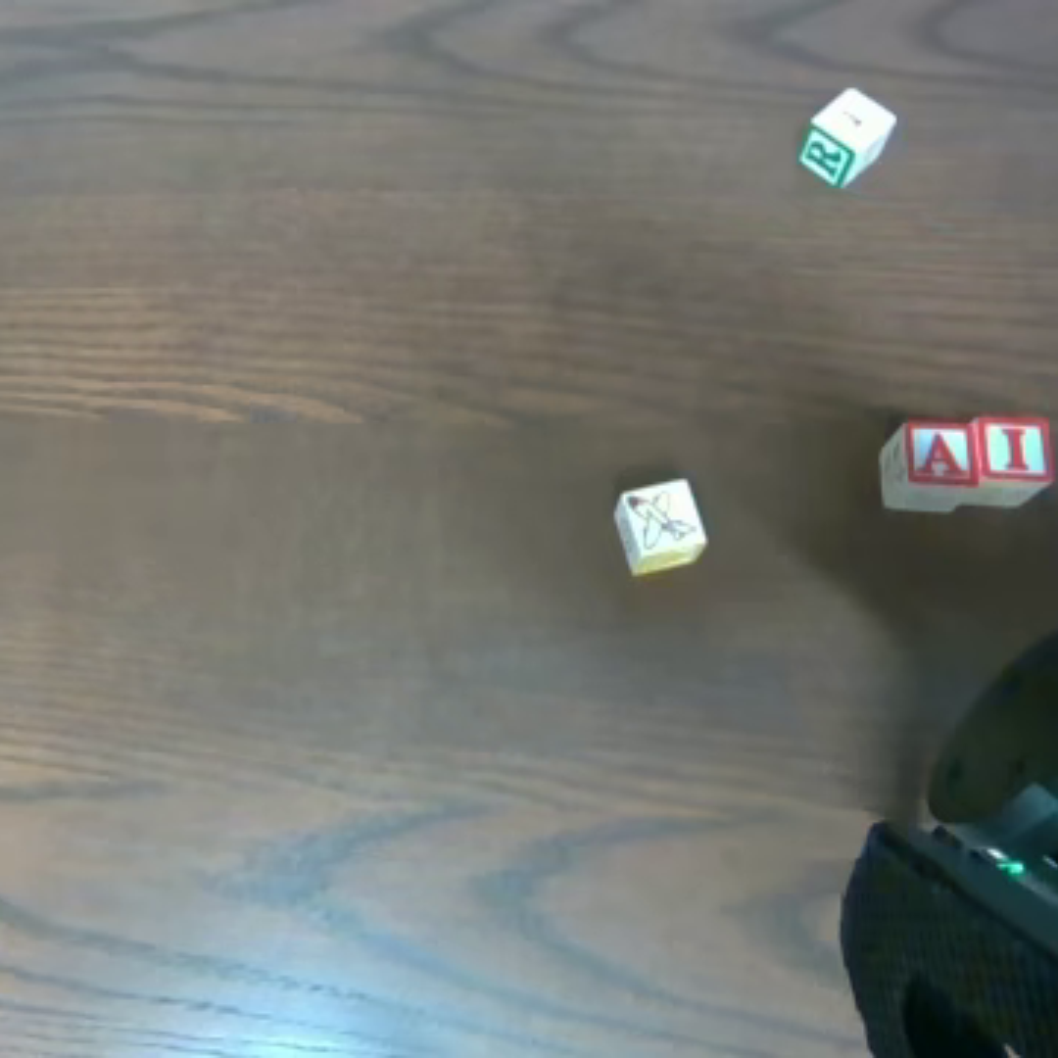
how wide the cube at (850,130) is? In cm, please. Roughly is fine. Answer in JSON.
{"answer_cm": 4}
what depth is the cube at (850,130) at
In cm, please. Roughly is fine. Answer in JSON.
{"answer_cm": 47}
